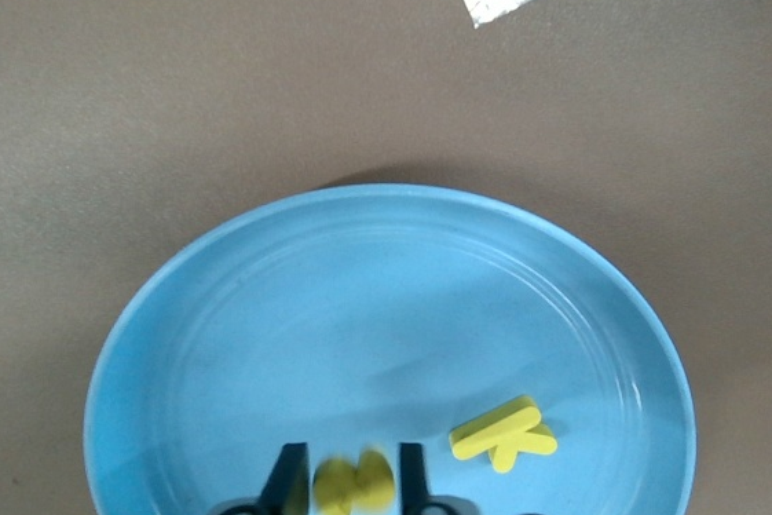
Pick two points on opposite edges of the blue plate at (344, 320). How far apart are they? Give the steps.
True size ≈ 17.6 cm
Opposite edges: (106, 342), (690, 397)
Apparent size = √((690 - 106)² + (397 - 342)²) = 587 px
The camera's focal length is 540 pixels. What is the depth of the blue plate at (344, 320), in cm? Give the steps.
Depth = focal length × true size / apparent size = 540 × 17.6 / 587 = 16.2 cm
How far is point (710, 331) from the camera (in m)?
0.182
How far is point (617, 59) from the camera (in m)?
0.155
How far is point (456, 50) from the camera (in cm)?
15.5
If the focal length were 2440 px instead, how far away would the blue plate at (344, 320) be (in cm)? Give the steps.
Depth = focal length × true size / apparent size = 2440 × 17.6 / 587 = 73.2 cm
